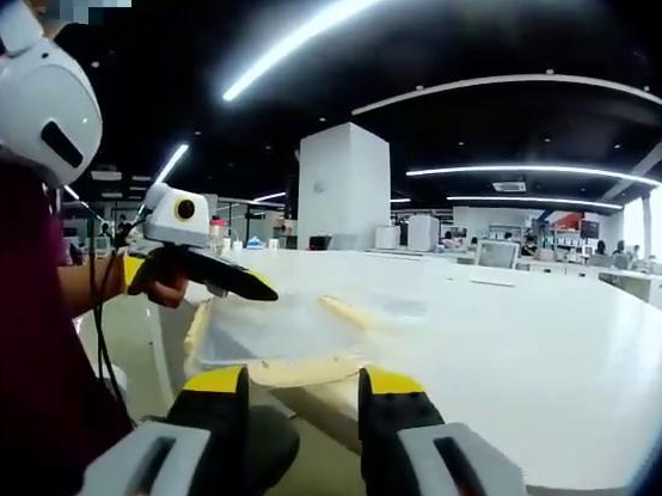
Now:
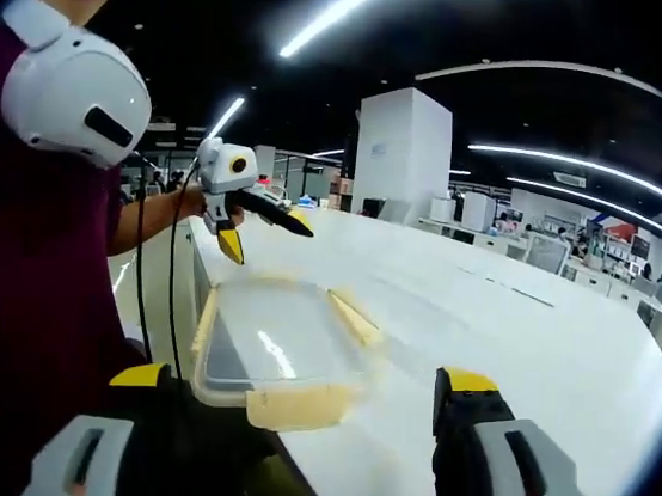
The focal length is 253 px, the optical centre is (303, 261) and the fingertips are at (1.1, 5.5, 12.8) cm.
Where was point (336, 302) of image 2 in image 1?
[327, 302]
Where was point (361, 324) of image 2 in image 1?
[356, 313]
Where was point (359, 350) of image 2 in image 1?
[359, 333]
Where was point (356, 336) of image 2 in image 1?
[354, 322]
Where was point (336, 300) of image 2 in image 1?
[327, 300]
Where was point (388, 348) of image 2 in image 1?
[384, 329]
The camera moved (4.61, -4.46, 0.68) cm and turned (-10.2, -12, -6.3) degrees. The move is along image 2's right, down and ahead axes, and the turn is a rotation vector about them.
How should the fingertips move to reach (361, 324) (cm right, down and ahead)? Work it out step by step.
In image 1: (356, 313)
Lens distortion: small
Corrected for the turn = (356, 313) rotated by (10.2, 12, 6.3) degrees = (409, 278)
Parallax in x = 409 - 361 = 48 px
Pixels from centre = 409 - 303 = 106 px
Depth = (focal length * move right - pixels from centre * move ahead) / parallax = (253 * 4.61 - 106 * 0.68) / 48 = (1166.33 - 72.08) / 48 = 1094.25 / 48 = 22.8 cm
Right of the camera ≈ 5.4 cm
Down from the camera ≈ 6.0 cm
Offset = (right, down, depth) - fingertips = (5.4, 6.0, 22.8) - (1.1, 5.5, 12.8) = (4.3, 0.5, 10.0) cm
If I closed now, would that point be between the fingertips? no
